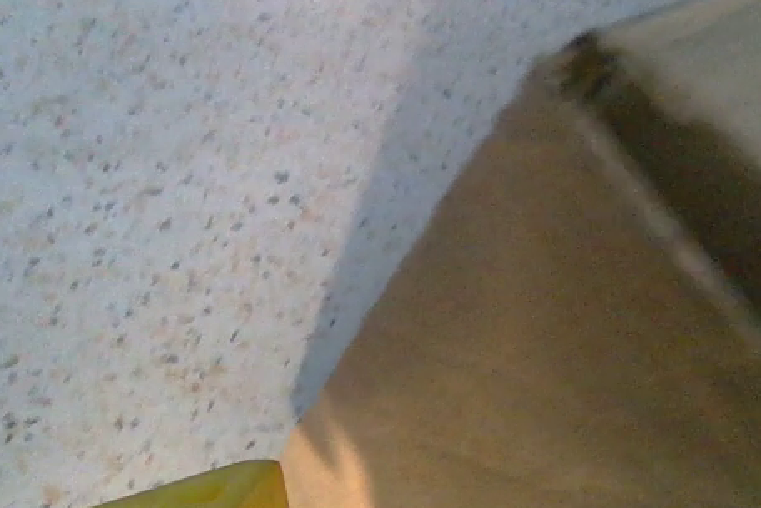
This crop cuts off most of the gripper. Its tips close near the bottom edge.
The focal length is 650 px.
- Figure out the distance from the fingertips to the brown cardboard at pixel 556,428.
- 40 mm.
